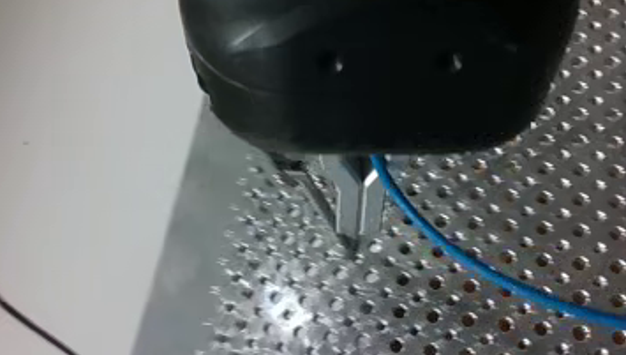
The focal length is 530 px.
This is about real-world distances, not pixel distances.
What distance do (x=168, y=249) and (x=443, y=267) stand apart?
189mm

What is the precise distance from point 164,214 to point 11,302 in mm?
130

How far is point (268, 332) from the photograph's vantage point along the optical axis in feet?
1.102

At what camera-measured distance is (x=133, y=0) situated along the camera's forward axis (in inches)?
19.64

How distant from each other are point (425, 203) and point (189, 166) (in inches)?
6.97

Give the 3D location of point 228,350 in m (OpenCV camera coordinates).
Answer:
(-0.053, 0.109, 0.337)

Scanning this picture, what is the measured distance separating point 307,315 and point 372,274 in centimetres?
4.8

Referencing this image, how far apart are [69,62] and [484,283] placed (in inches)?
15.55

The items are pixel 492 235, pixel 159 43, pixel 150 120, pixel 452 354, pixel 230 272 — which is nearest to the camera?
pixel 452 354

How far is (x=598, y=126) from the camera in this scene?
34.0cm

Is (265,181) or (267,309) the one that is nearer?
(267,309)

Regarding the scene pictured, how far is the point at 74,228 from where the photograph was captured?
1.341ft

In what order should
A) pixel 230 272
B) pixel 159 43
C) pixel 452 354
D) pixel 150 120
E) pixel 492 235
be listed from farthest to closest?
pixel 159 43 → pixel 150 120 → pixel 230 272 → pixel 492 235 → pixel 452 354

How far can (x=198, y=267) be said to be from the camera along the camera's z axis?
1.200 ft

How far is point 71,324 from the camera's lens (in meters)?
0.375

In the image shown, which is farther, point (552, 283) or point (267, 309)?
point (267, 309)

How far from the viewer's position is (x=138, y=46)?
18.65 inches

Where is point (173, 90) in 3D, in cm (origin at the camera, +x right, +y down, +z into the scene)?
(-11.4, -7.1, 44.3)

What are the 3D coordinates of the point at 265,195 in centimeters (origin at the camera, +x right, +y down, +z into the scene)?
(-3.3, 1.2, 37.5)

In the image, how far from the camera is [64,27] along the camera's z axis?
503 millimetres

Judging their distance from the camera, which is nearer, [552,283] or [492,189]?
[552,283]

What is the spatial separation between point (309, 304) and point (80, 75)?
29.7 cm

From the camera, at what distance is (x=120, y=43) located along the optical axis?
0.480 metres
